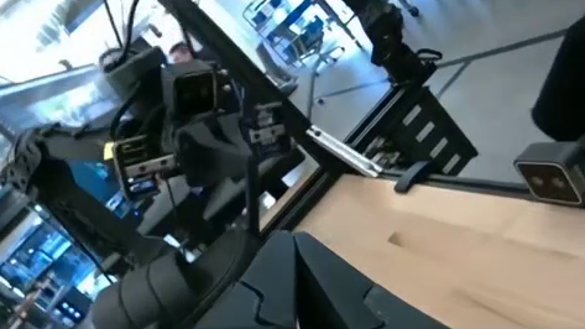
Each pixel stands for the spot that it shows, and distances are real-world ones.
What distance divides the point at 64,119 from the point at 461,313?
3.669ft

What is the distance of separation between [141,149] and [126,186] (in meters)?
0.040

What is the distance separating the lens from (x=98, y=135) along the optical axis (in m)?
0.509

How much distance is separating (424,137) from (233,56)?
0.394 m

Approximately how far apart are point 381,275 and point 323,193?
0.298m

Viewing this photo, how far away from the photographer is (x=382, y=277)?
46.2 centimetres

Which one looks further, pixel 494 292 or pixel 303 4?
pixel 303 4

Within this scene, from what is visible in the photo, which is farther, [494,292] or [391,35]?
[391,35]

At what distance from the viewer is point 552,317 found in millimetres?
300

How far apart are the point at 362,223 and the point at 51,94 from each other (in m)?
1.018

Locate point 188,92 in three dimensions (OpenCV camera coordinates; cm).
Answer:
(-10.2, -7.1, 38.5)

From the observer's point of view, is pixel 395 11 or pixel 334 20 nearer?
pixel 395 11

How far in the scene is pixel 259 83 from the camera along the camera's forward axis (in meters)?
0.702

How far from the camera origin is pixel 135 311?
309mm

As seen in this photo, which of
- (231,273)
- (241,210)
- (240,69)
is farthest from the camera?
(241,210)

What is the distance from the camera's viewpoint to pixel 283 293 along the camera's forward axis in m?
0.069

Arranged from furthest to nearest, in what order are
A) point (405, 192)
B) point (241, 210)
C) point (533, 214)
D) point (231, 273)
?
point (241, 210), point (405, 192), point (533, 214), point (231, 273)

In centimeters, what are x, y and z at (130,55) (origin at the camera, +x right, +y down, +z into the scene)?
(-17.7, -11.9, 42.4)

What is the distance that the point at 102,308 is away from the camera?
31.2 centimetres

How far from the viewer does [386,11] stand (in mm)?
744

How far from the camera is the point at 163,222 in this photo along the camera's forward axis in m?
0.981

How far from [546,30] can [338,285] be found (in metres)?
2.702

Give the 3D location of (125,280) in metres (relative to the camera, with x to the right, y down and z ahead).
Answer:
(-0.152, 0.105, 0.348)
